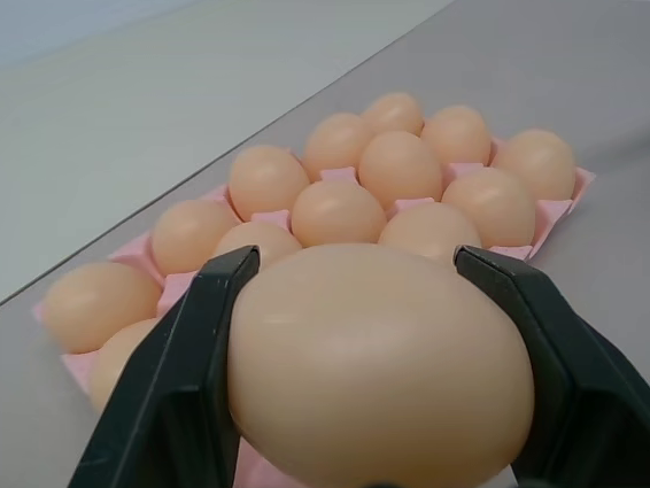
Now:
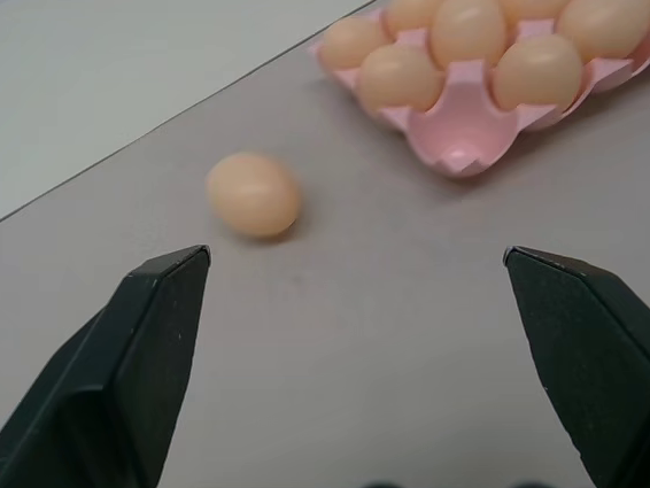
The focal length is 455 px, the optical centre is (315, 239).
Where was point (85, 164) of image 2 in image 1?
out of view
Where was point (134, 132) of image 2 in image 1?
out of view
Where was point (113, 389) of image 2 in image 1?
on the gripper
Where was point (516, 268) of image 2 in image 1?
on the gripper
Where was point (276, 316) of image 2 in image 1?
out of view
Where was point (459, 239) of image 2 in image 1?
out of view
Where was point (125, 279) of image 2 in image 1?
on the gripper
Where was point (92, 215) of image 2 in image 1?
out of view
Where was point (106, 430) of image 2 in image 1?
on the gripper
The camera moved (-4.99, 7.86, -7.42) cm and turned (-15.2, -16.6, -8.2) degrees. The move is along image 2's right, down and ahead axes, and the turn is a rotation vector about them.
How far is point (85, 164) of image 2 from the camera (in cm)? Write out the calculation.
Match in image 1: out of view, so can't triangulate
Estimated depth ≈ 28.7 cm
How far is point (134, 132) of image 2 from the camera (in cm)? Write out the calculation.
Match in image 1: out of view, so can't triangulate
Estimated depth ≈ 29.9 cm
